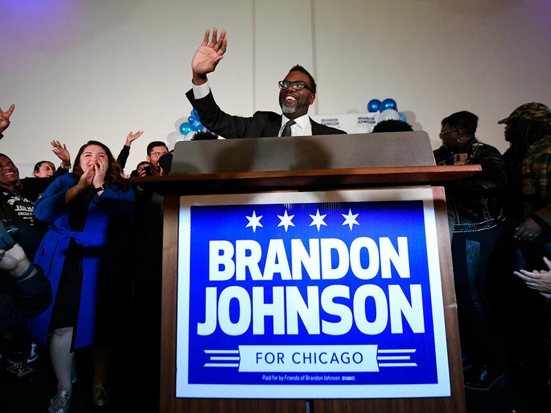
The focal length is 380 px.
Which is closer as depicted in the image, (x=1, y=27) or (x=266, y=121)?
(x=266, y=121)

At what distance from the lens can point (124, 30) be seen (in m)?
5.36

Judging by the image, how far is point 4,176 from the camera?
10.1ft

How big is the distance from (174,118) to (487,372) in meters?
4.58

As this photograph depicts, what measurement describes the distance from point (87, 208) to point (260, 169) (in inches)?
48.1

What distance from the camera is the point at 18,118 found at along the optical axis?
17.3 ft

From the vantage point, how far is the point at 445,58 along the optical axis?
16.8ft

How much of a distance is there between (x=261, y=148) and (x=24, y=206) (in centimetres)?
224

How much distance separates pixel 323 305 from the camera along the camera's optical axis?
1192mm

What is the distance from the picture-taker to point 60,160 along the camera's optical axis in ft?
17.5

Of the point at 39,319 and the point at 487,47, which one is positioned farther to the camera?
the point at 487,47

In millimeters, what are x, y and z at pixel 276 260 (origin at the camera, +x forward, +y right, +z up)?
(1218, 4, -172)

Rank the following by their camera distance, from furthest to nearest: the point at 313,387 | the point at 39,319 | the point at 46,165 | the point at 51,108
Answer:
the point at 51,108 > the point at 46,165 > the point at 39,319 > the point at 313,387

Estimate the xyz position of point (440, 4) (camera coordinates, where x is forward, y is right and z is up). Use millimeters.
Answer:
(5203, 2244, 2748)

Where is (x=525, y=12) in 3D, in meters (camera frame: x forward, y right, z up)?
(5.15, 3.37, 2.62)

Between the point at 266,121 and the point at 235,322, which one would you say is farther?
the point at 266,121

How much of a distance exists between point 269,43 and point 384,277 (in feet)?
15.5

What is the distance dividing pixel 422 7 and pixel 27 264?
5.71m

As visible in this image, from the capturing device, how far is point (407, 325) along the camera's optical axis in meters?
1.16

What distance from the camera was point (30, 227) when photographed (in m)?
2.65

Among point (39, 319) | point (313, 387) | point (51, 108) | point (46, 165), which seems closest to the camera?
point (313, 387)

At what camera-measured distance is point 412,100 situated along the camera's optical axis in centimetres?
510

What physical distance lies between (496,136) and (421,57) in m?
1.44
